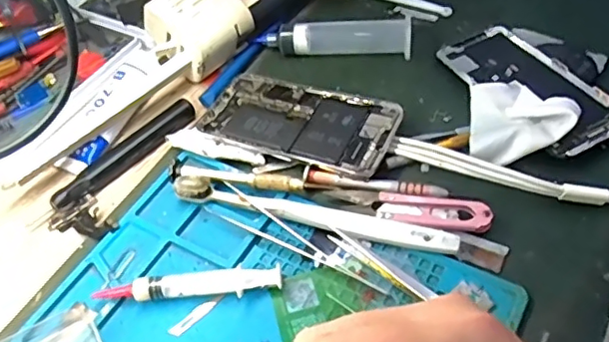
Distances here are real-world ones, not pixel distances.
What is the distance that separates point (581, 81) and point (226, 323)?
300mm

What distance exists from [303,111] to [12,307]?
23.5cm

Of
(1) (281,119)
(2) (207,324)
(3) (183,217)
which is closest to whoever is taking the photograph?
(2) (207,324)

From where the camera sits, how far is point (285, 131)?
420 millimetres

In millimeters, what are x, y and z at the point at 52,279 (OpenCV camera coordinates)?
(-161, 69, 367)

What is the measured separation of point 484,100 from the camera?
16.76 inches

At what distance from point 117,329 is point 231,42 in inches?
9.40

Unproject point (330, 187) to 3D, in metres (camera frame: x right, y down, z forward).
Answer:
(0.017, 0.011, 0.386)

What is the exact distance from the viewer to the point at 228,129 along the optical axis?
0.433 meters

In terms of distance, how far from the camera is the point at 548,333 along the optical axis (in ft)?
1.052

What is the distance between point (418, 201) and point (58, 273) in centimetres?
23.5

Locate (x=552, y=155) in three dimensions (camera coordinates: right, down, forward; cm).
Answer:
(16.2, -1.0, 38.7)

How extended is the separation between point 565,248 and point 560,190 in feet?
0.120

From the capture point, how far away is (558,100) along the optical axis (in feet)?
1.312

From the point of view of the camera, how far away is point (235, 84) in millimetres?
463

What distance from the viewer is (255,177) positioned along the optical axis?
388 mm

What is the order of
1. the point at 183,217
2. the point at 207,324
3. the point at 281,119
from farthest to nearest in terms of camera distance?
the point at 281,119 → the point at 183,217 → the point at 207,324

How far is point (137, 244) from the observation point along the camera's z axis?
1.224 feet

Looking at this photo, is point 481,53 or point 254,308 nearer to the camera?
point 254,308

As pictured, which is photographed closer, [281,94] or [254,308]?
[254,308]

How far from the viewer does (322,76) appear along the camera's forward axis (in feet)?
1.579

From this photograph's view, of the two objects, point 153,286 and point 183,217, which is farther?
point 183,217

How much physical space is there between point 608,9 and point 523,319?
12.65 inches
